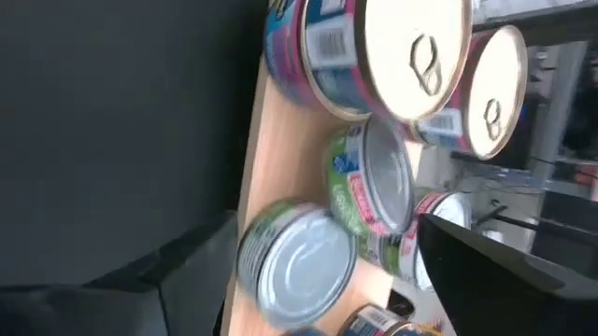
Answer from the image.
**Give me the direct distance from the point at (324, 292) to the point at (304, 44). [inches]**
I get 6 in.

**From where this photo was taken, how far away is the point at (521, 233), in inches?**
The point at (521, 233) sits about 123 in away.

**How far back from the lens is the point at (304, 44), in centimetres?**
Estimated at 15 cm.

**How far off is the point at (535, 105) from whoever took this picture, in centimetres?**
That's 183 cm.

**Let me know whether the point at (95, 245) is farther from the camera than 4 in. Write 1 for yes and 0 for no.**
1

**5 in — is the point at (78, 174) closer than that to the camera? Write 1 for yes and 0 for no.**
0

